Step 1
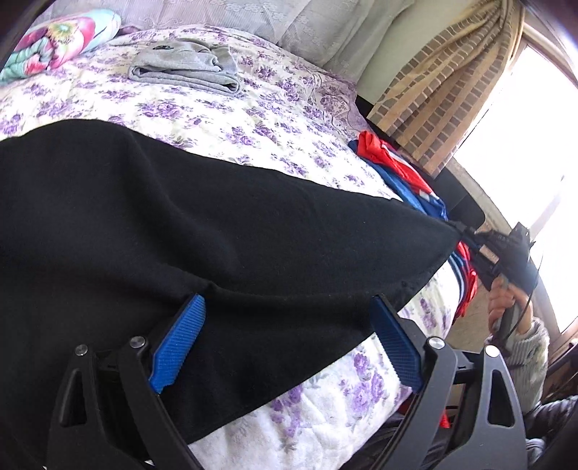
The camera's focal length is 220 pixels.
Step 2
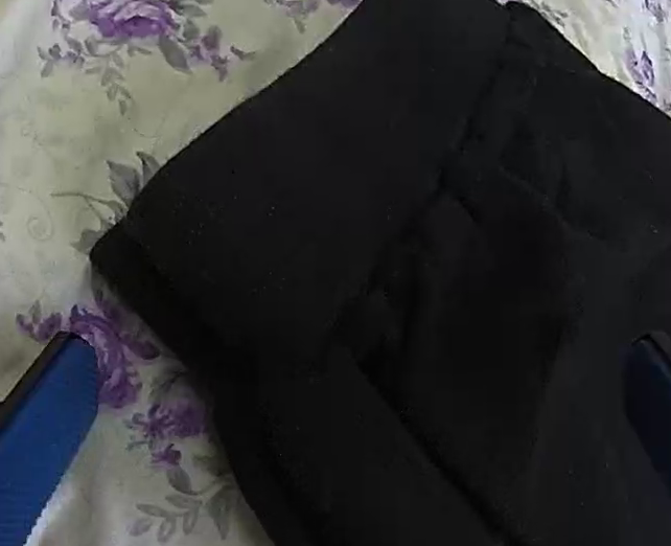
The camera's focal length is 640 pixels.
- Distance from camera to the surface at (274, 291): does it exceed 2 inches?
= yes
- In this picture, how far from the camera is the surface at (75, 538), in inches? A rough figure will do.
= 4
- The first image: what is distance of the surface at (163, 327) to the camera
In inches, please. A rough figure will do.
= 3
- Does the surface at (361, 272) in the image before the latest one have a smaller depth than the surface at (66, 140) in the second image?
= no
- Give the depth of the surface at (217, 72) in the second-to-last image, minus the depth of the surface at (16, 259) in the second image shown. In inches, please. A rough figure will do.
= 9
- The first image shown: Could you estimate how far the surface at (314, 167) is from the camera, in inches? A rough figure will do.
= 13
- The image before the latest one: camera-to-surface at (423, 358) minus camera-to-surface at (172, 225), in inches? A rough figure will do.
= -2
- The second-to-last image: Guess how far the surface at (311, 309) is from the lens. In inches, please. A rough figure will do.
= 5
